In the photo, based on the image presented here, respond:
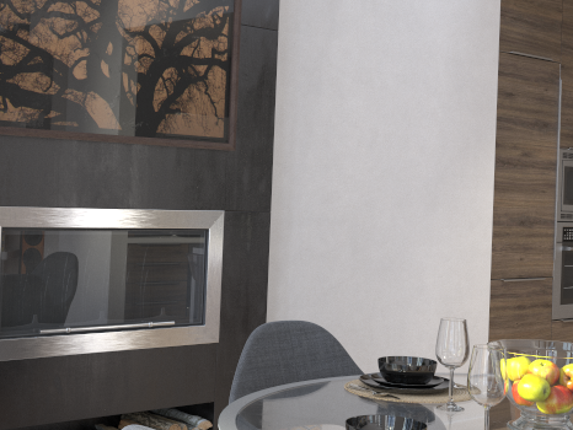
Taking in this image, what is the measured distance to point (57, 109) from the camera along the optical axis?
371cm

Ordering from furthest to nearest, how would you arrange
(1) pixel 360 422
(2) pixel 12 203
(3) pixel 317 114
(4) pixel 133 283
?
(3) pixel 317 114 > (4) pixel 133 283 > (2) pixel 12 203 > (1) pixel 360 422

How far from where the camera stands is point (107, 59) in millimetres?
3834

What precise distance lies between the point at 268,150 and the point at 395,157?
1162 mm

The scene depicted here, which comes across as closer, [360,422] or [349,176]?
[360,422]

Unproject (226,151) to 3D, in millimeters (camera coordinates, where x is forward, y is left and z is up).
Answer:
(4240, 232, 247)

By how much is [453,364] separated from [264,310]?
1.81 m

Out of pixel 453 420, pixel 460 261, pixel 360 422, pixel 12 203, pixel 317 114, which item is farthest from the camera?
pixel 460 261

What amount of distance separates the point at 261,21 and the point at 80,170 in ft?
3.34

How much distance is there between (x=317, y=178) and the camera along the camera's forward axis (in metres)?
5.02

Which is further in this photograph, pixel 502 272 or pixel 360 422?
pixel 502 272

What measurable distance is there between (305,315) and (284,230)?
42 cm

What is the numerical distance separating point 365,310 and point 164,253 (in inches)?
59.1

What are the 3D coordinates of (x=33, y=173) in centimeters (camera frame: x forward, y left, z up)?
(368, 85, 14)

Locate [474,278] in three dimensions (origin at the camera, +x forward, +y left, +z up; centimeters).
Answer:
(584, -100, -34)

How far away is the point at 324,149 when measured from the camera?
5.04 metres

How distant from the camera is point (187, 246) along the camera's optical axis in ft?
13.6

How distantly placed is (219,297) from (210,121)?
69 centimetres

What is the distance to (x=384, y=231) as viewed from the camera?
5.34m

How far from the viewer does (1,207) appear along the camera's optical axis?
11.8ft

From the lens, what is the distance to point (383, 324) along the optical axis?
537 cm

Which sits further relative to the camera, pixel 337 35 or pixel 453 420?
pixel 337 35

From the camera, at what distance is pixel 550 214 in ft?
20.7
